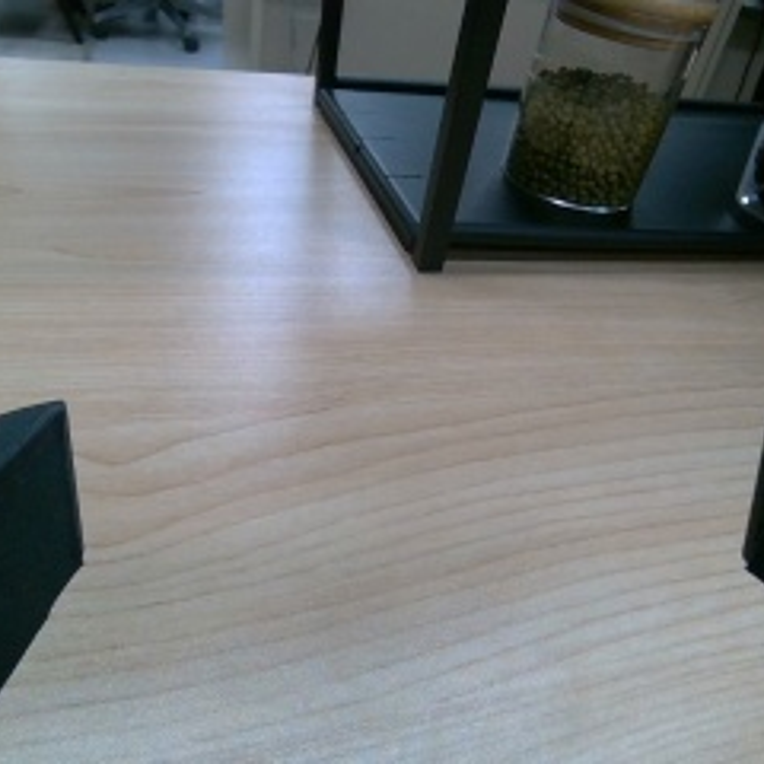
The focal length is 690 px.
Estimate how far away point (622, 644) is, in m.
0.146
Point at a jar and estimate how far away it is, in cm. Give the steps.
Position in the image: (612, 62)
Edges: (529, 71), (669, 113)
Apparent span = √((669 - 529)² + (113 - 71)²) = 146 px
Real span ≈ 6.2 cm
Depth = focal length · real span / apparent span = 690 · 6.2 / 146 = 29.3 cm
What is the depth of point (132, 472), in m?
0.167
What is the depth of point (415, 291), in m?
0.253
